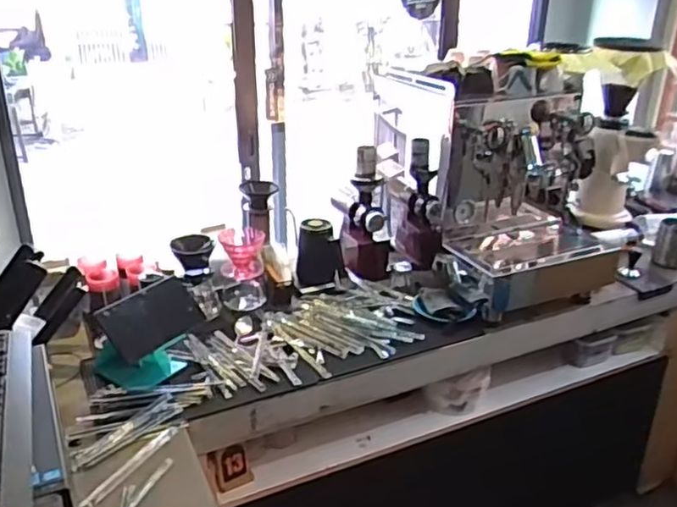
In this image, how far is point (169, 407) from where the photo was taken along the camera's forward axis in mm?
1278

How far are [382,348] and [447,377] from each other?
0.862 feet

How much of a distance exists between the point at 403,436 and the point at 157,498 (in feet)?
2.596

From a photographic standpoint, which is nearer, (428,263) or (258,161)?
(428,263)

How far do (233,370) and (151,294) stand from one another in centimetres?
24.0

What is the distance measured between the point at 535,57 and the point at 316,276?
0.821 meters

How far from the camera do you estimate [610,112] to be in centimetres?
230.6

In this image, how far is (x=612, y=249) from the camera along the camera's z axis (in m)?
2.216

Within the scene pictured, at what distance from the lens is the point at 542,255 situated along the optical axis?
1.849m

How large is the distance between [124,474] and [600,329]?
1.386 m

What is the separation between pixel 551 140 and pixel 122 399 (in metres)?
1.322

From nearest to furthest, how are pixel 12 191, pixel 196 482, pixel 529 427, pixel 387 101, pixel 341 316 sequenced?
pixel 196 482 < pixel 341 316 < pixel 529 427 < pixel 12 191 < pixel 387 101

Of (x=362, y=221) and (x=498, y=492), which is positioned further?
(x=498, y=492)

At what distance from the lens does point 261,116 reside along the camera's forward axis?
2.707m

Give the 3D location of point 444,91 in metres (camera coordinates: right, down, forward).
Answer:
(0.267, -0.409, 1.618)

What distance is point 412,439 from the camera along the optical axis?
1.704m

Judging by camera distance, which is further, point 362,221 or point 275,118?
point 275,118

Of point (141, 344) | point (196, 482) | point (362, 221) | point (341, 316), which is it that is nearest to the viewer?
point (196, 482)

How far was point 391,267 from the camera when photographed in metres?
1.850

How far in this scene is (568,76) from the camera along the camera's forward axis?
182.6 cm

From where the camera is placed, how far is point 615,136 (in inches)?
85.93

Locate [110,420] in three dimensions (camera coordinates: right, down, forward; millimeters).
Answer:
(-450, 329, 1241)

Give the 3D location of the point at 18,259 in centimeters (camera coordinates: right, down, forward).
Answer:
(-70.0, 1.3, 137.1)
